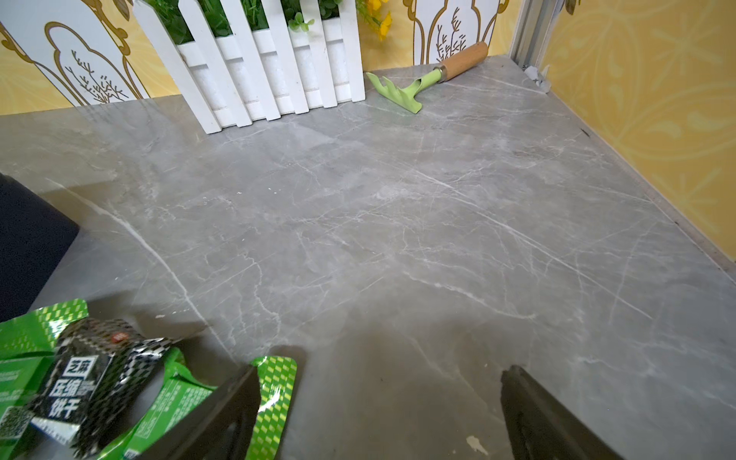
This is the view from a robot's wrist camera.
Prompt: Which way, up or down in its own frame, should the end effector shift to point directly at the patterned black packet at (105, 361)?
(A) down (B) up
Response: A

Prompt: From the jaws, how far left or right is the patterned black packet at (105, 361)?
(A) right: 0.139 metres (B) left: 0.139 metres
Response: B

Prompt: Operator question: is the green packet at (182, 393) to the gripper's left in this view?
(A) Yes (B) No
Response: A

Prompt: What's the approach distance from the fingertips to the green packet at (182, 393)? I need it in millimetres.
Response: 21 millimetres

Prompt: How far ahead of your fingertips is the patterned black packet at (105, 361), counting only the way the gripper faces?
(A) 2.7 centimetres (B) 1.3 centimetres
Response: A

